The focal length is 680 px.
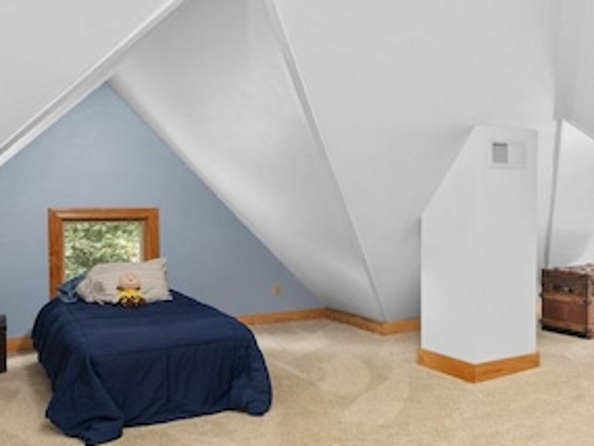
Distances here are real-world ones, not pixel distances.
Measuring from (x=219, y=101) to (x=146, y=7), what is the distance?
204 cm

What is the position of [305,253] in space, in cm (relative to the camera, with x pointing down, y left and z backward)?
(28, -10, -640)

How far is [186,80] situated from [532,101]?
2621 millimetres

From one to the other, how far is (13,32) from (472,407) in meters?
3.13

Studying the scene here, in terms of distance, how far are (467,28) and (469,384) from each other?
7.86 feet

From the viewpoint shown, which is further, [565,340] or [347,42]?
[565,340]

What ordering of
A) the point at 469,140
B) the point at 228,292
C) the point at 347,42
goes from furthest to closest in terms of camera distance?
the point at 228,292, the point at 469,140, the point at 347,42

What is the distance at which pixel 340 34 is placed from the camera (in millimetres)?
3918

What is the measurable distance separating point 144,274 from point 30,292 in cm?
120

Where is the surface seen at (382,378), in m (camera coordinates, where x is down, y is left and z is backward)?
(1.12, -0.63, -4.87)

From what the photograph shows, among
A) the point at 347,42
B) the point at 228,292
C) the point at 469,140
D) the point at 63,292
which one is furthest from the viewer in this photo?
the point at 228,292

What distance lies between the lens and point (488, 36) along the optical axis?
14.2ft

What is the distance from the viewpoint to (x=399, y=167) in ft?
16.0

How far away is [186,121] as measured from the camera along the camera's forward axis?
19.5ft

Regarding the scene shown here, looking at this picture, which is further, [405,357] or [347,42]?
[405,357]

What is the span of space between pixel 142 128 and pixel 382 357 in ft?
10.2

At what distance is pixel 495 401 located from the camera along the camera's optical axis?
13.8 feet

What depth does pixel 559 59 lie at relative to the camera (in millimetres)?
4747

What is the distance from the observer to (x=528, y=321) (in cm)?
496

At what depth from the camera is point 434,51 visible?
424 cm

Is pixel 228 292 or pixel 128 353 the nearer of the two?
pixel 128 353

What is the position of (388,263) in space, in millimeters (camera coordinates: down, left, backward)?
(341, -782, -5683)

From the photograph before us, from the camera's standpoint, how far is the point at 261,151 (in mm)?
5349
